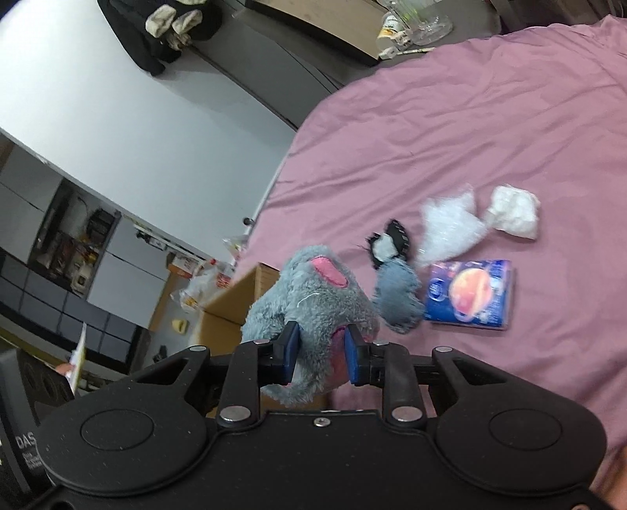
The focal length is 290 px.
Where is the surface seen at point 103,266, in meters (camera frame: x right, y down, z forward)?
(-1.852, 0.062, 1.965)

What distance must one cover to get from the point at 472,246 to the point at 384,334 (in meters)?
0.117

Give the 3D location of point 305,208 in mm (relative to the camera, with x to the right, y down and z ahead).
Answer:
(-30, -87, 489)

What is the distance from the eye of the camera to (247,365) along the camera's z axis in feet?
0.260

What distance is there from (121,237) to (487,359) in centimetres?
262.5

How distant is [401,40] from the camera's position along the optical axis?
0.566 metres

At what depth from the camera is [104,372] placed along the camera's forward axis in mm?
2240

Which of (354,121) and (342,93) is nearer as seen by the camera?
(354,121)

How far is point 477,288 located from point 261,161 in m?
1.561

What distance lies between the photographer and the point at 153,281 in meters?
2.272

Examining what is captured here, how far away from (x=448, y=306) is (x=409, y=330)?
52 millimetres

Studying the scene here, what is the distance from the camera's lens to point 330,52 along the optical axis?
649 millimetres

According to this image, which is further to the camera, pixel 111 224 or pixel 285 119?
pixel 111 224

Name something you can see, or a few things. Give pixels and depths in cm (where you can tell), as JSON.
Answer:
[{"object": "clear plastic bag", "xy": [450, 223]}, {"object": "box", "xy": [231, 297], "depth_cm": 37.4}, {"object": "white crumpled wad", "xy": [513, 212], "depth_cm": 19.2}, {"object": "plush toy", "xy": [313, 290], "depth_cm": 14.7}, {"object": "blue packet", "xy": [470, 292], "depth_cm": 20.5}]

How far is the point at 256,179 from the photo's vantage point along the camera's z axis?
156.7cm

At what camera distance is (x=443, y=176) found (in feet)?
0.986

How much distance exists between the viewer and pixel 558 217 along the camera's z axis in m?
0.185

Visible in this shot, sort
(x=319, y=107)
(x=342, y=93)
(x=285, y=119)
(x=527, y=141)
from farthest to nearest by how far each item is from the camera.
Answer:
(x=285, y=119), (x=319, y=107), (x=342, y=93), (x=527, y=141)
